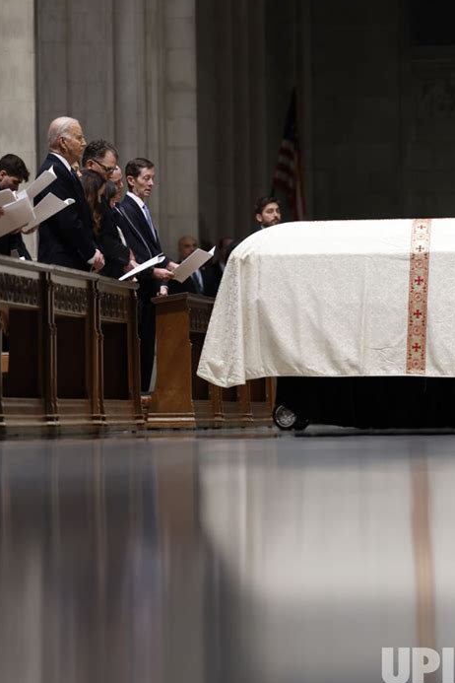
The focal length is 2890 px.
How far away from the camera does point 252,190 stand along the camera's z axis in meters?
37.7

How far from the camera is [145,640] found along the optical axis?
2.64 metres

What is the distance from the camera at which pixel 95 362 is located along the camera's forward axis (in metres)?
16.3

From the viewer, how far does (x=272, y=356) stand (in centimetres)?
1492

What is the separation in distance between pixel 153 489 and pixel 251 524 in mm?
1821

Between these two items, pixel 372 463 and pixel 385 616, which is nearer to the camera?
pixel 385 616

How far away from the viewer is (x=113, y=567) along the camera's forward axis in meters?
3.69

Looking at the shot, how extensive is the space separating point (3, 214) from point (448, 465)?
5553mm

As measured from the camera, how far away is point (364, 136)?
1759 inches

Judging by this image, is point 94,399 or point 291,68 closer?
point 94,399

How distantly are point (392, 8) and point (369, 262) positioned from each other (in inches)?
1200

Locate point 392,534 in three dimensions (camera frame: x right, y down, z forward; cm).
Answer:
(25, 29, 441)

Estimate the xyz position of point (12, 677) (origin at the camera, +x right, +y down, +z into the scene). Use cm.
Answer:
(-17, 27, 235)

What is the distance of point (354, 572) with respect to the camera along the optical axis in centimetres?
350

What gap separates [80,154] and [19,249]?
3.13ft

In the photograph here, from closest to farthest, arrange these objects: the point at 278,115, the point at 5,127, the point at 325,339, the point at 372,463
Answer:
the point at 372,463, the point at 325,339, the point at 5,127, the point at 278,115

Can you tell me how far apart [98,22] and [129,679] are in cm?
2477

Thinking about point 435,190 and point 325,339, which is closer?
point 325,339

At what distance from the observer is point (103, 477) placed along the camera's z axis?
7.54 meters

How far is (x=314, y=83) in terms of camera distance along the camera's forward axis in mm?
44783

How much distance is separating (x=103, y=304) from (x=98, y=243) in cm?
79

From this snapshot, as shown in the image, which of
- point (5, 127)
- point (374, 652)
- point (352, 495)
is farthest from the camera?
point (5, 127)

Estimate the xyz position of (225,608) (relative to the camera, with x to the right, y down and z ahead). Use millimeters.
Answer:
(-3, 278, 3012)
